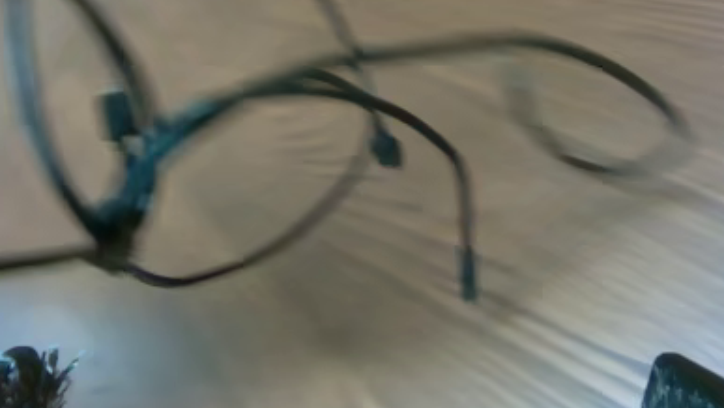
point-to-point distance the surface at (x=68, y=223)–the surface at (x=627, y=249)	0.58 meters
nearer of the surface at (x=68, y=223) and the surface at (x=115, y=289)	the surface at (x=115, y=289)
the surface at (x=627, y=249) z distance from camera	0.35 meters
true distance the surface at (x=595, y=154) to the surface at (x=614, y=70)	0.06 meters
